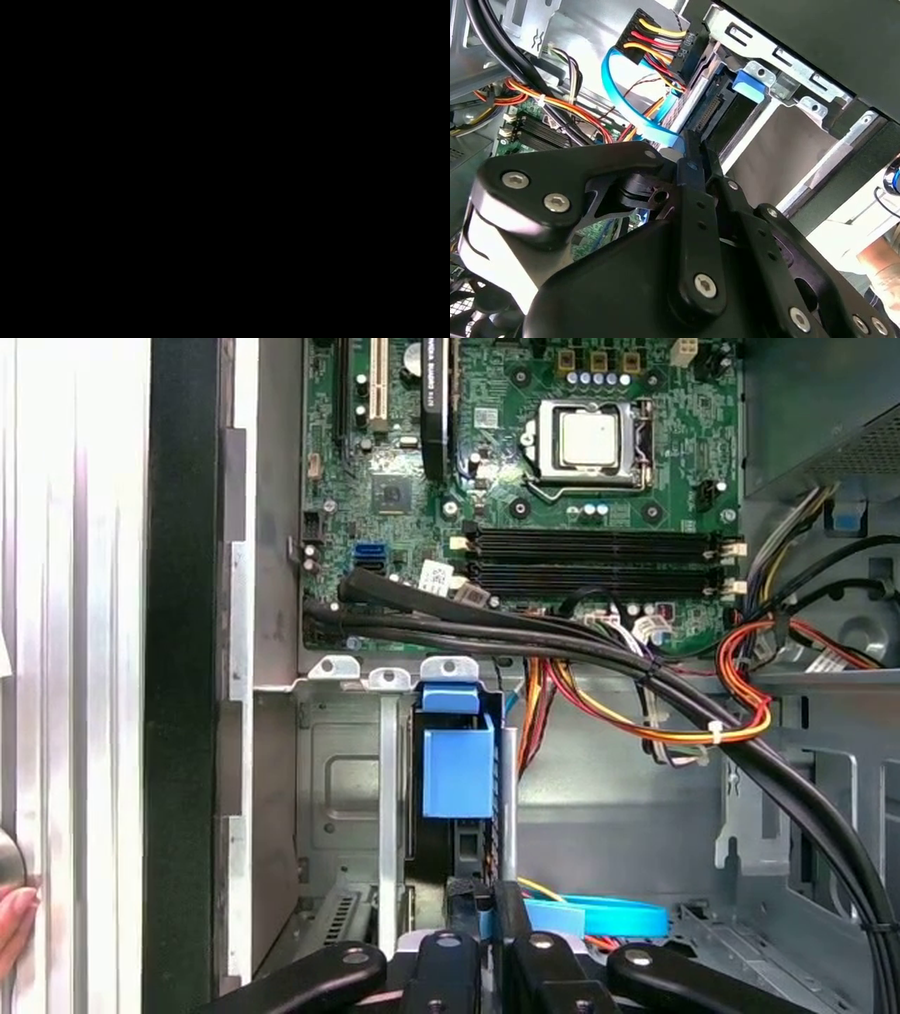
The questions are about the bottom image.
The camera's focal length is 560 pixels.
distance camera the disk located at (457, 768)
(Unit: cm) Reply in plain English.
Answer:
The camera sees the disk located at (457, 768) at a depth of 16.6 centimetres.
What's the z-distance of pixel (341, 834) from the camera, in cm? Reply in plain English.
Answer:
The distance from the camera to pixel (341, 834) is 31.6 centimetres.
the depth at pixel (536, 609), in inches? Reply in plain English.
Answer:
The camera sees pixel (536, 609) at a depth of 11.9 inches.
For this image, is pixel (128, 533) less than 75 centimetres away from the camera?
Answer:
Yes.
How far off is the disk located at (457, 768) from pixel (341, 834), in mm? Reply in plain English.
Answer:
The actual distance between pixel (341, 834) and the disk located at (457, 768) is close to 174 millimetres.
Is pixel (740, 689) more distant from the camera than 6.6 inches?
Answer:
Yes.
